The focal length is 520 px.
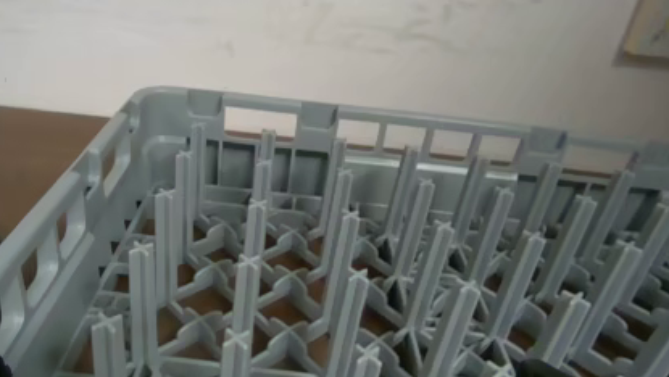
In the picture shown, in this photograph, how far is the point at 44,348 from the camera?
24.8 cm

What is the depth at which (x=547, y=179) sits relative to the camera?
0.442 meters

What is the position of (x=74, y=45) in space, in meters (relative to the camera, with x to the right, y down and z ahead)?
(-0.297, -0.164, 0.564)

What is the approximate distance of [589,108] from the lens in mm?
616

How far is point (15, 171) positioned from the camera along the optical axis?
0.461 metres

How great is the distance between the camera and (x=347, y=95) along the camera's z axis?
1.985 feet

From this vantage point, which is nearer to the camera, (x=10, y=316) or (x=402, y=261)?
(x=10, y=316)

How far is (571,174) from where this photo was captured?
46.3 cm

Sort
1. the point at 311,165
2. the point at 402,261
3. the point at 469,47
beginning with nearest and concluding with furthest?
the point at 402,261
the point at 311,165
the point at 469,47

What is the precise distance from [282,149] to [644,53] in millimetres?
392

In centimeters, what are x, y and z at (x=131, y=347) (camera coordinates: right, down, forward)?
(-11.0, 8.7, 27.1)

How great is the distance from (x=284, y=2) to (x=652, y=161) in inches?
14.42

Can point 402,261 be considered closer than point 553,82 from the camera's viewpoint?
Yes

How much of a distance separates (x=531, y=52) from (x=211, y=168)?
36.1 cm

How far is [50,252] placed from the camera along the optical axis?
250mm

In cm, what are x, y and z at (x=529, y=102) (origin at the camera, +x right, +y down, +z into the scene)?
(21.1, -9.5, 61.0)

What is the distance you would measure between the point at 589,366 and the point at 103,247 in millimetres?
319

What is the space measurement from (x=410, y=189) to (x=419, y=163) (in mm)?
25

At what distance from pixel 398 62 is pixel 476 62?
81 millimetres

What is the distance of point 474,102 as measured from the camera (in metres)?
0.608

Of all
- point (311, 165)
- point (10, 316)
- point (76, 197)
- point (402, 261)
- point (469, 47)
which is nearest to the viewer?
point (10, 316)

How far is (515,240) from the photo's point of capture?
1.525 feet

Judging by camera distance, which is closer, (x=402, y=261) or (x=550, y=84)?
(x=402, y=261)
